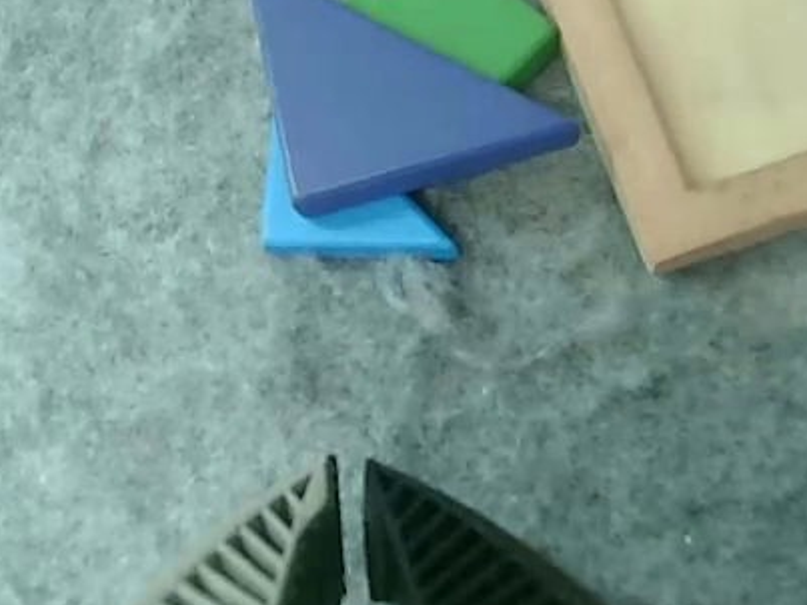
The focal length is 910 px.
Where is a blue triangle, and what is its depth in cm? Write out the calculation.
Location: (383, 117)
Endpoints: (332, 212), (417, 44)
Size in pixels = sqrt((417 - 332)^2 + (212 - 44)^2) = 188 px
Physical size ≈ 3.0 cm
Distance from the camera = focal length * physical size / size in pixels = 910 * 3.0 / 188 = 14.5 cm
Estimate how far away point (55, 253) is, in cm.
16.9
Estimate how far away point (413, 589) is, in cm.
10.3
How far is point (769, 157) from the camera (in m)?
0.15
